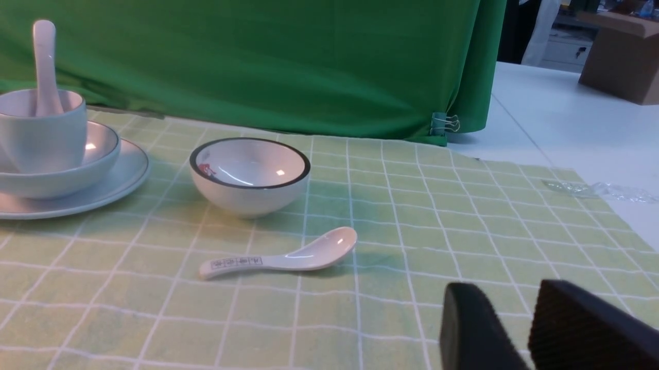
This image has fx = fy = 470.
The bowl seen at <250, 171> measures 0.097 metres across.
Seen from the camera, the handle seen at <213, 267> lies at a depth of 0.346 metres.
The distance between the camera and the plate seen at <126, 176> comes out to 0.446 metres.
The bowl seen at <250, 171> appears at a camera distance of 0.455 metres.
